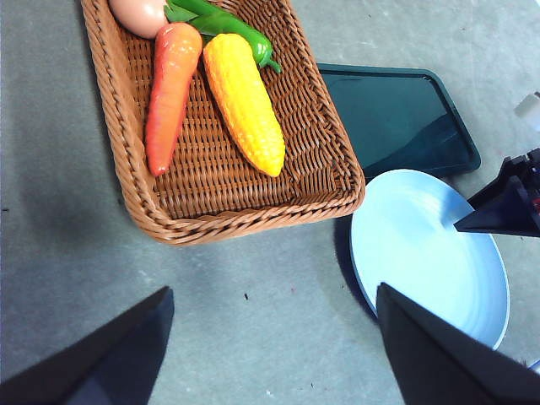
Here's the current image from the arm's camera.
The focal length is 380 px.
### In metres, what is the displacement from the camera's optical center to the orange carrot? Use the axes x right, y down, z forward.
(-0.086, -0.089, 0.313)

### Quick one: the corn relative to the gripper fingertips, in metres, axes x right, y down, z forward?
(-0.029, -0.116, 0.202)

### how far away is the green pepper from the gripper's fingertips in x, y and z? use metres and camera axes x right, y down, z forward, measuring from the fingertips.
(-0.049, -0.199, 0.246)

